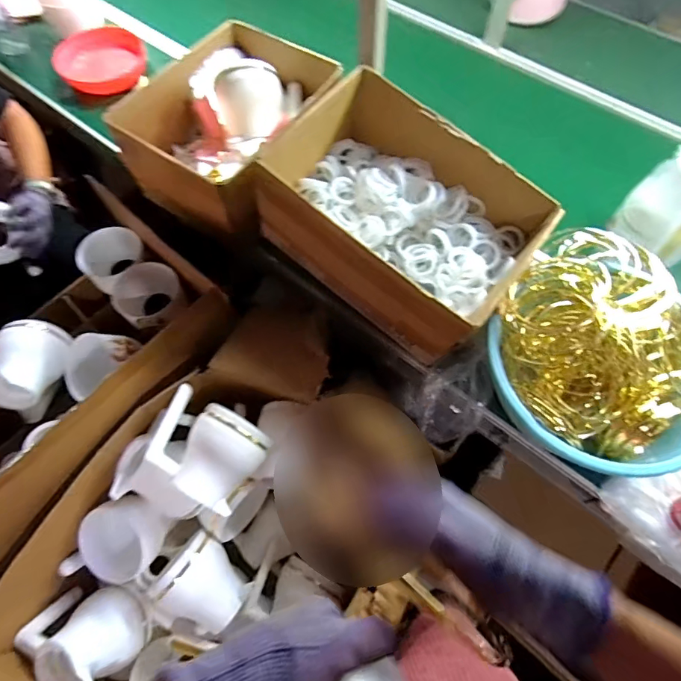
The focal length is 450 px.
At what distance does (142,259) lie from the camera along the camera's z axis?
1.039m

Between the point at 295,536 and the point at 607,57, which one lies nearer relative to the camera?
the point at 295,536

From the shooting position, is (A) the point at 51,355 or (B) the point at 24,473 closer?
(B) the point at 24,473

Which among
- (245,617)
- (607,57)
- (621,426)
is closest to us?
(621,426)

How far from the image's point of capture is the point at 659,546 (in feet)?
2.325

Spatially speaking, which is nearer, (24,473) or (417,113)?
(24,473)

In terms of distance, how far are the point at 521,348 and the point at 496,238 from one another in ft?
0.824

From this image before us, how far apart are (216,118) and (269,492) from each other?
0.764m

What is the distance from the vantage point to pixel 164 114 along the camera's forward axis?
94.4 cm

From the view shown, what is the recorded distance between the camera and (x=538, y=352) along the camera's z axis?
697 millimetres

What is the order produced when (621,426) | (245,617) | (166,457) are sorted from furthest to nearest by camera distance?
(245,617)
(166,457)
(621,426)

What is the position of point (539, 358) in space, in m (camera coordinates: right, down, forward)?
(0.311, 0.027, 0.696)

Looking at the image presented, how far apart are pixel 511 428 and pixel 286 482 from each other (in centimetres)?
43.9

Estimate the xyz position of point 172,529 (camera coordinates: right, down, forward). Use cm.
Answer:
(-34.8, 39.0, 92.0)

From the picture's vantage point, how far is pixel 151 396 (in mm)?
820

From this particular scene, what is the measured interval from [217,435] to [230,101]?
2.171 feet

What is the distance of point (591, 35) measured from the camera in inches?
51.05

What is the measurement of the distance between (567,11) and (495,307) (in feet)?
3.773

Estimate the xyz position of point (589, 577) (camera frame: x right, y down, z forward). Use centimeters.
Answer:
(15.5, 14.7, 27.7)

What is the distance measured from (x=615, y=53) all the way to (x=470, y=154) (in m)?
0.911

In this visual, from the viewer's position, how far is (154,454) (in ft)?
2.447

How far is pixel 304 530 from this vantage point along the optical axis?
2.907 ft

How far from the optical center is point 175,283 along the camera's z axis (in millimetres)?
1008
